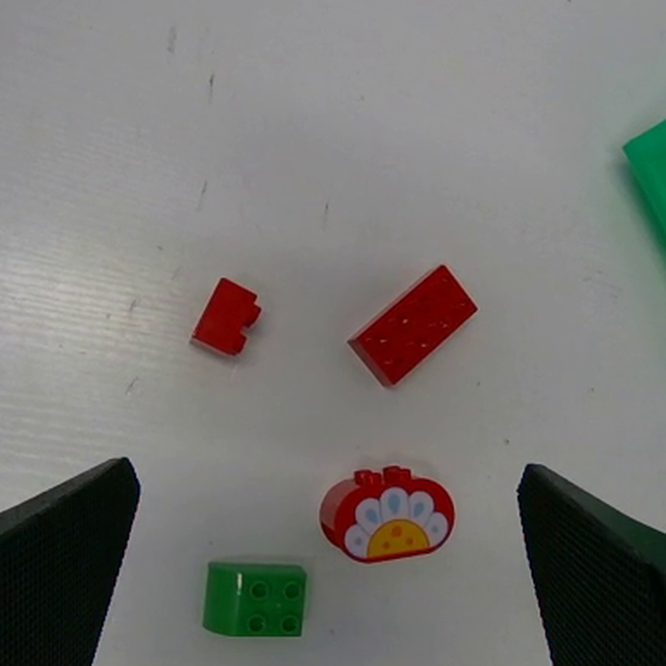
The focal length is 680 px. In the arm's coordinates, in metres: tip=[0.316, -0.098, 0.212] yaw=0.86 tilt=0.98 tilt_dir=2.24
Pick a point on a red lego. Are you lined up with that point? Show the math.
Red lego: pixel (414, 325)
Going straight down, the gripper lands at: (231, 452)
Offset right in the image: about 0.090 m
Offset up in the image: about 0.067 m
Image right, in the arm's axes = (cos(yaw), sin(yaw)) = (cos(0.86), sin(0.86)) = (0.652, 0.758)
Image up, in the arm's axes = (-sin(yaw), cos(yaw)) = (-0.758, 0.652)
Move = offset right * image right + offset up * image up = 0.090 * (0.652, 0.758) + 0.067 * (-0.758, 0.652) = (0.008, 0.112) m
New position = tip + move = (0.316, -0.098) + (0.008, 0.112) = (0.324, 0.014) m
Distance to move = sqrt(0.008^2 + 0.112^2) = 0.112 m
Lined up (within 0.02 m)? 0.112 >= 0.02, so no
